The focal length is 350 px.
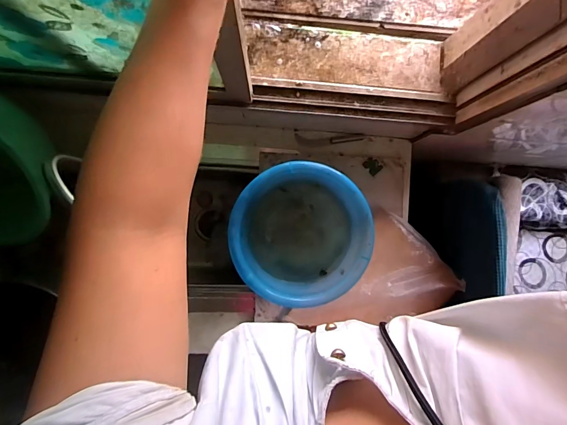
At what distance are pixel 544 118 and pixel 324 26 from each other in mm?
843

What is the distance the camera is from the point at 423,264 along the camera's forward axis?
2.751 feet

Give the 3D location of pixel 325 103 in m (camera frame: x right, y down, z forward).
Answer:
(0.091, -0.233, 0.736)

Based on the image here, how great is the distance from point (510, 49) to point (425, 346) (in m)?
0.540

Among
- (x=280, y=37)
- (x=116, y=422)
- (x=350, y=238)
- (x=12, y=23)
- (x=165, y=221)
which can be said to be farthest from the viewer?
(x=350, y=238)

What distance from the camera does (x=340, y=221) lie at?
82.8 cm

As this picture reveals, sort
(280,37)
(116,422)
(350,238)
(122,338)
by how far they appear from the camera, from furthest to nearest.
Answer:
(350,238)
(280,37)
(122,338)
(116,422)

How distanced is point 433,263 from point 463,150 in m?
0.482

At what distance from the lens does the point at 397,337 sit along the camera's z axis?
300 mm

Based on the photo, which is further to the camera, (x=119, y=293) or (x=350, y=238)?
(x=350, y=238)

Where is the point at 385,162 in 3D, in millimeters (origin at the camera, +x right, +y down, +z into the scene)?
(262, -128, 870)

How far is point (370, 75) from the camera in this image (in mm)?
739

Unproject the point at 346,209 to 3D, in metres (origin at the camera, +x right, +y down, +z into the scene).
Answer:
(0.149, -0.007, 0.803)

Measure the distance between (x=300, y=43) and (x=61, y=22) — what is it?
0.435 m

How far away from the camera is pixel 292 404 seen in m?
0.243

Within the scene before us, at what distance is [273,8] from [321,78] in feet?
0.594

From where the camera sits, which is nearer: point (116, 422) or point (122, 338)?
point (116, 422)

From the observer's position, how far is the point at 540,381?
0.595 feet

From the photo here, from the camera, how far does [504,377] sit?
0.639 ft

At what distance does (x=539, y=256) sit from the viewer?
1.265m

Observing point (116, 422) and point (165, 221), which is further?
point (165, 221)

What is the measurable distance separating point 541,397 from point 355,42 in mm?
740

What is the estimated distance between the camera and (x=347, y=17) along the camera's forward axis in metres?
0.747
